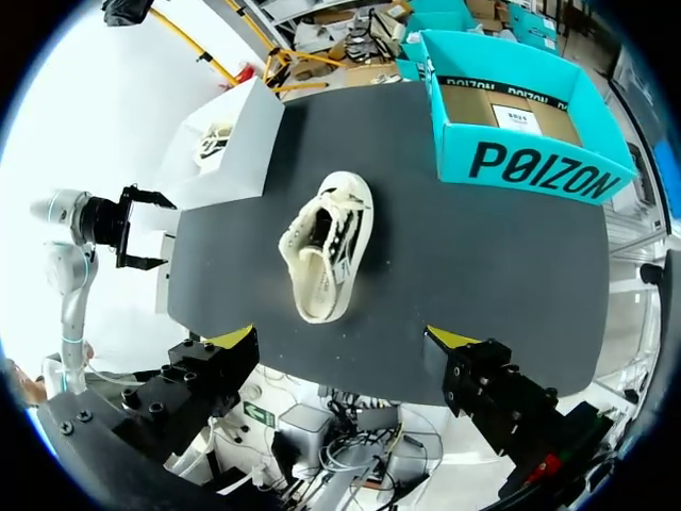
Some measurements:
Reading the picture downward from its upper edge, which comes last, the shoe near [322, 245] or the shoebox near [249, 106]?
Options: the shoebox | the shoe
the shoe
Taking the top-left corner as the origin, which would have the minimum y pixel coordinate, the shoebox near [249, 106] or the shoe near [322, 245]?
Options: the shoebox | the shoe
the shoebox
